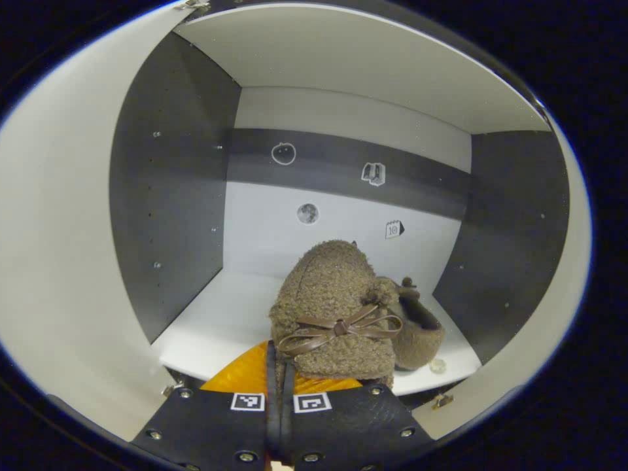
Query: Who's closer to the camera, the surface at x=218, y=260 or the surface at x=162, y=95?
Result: surface at x=162, y=95
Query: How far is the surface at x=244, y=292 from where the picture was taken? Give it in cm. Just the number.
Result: 35.8
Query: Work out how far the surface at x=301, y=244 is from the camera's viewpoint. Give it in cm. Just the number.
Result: 40.8
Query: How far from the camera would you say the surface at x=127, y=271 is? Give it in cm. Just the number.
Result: 13.9
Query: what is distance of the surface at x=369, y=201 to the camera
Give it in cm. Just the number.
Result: 38.3
